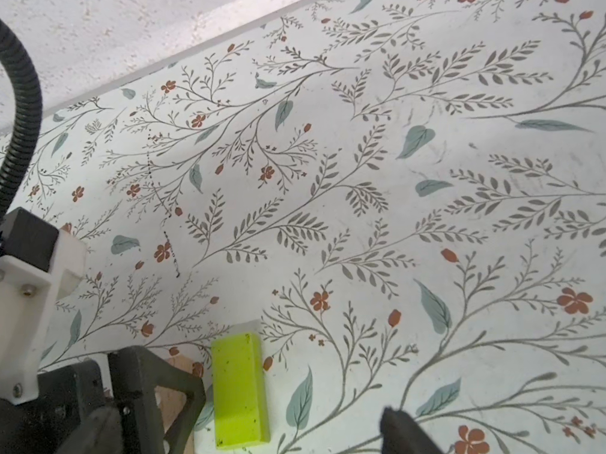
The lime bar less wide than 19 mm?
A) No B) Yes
A
